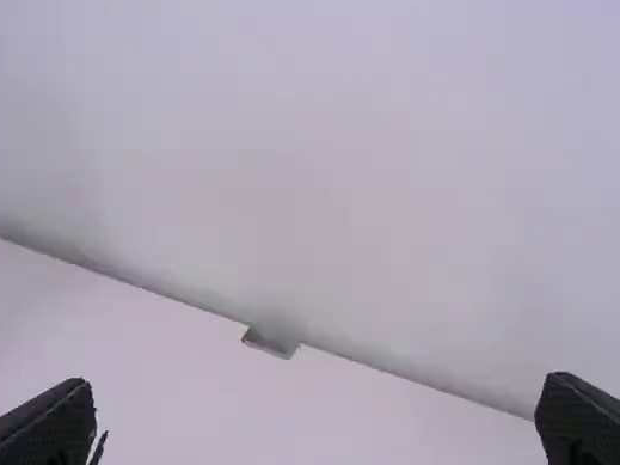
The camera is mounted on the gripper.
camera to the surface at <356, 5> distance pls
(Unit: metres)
0.396
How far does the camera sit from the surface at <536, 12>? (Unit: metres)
0.352
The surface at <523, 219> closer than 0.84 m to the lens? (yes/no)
Yes.
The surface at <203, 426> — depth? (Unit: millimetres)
458
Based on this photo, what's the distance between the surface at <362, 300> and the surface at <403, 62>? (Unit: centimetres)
26.2
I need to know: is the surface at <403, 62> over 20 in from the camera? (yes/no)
No.
